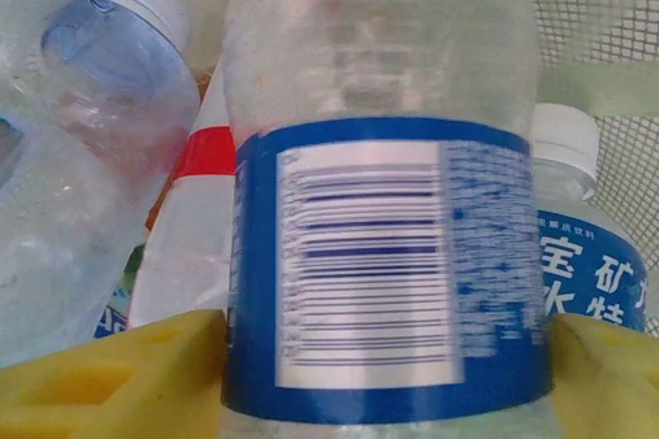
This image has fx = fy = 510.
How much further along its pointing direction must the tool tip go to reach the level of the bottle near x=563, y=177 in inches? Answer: I'd say 2.4 inches.
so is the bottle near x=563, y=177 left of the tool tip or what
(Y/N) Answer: N.
